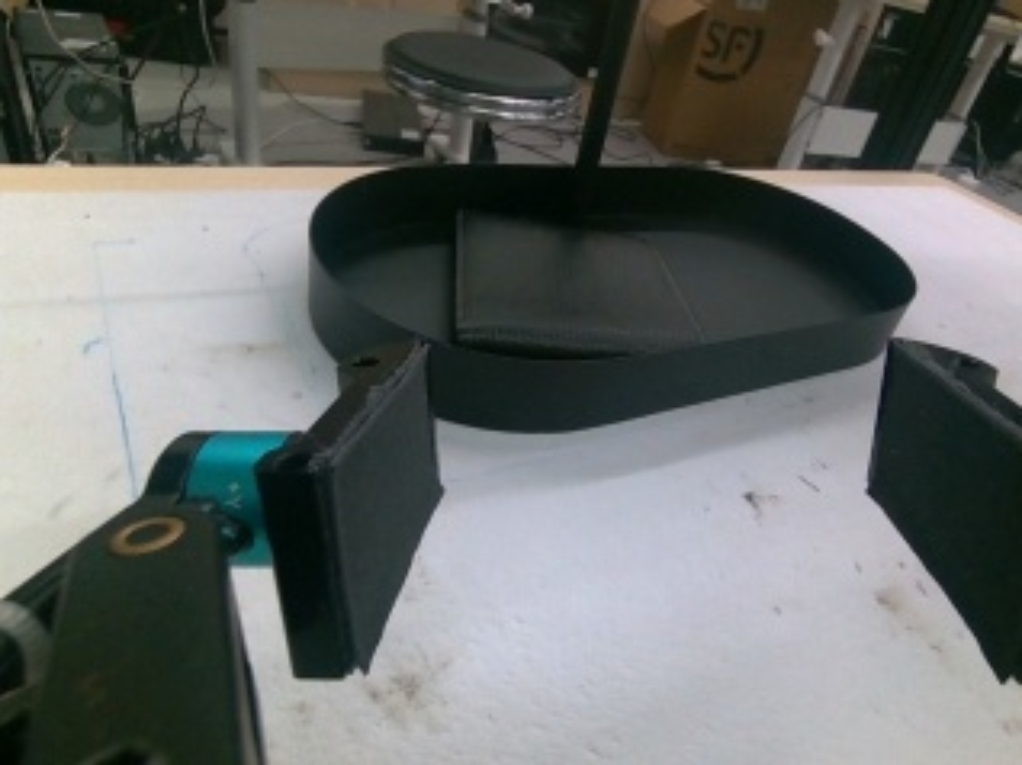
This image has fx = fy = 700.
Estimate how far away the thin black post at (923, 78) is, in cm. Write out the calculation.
Physical size ≈ 10.7 cm
Edge pixels: (904, 69), (953, 92)
Size in the image = √((953 - 904)² + (92 - 69)²) = 54 px
Depth = focal length · physical size / size in the image = 700 · 10.7 / 54 = 138.7 cm
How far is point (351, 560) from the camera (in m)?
0.076
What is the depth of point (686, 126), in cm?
254.2
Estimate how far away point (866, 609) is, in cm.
20.7
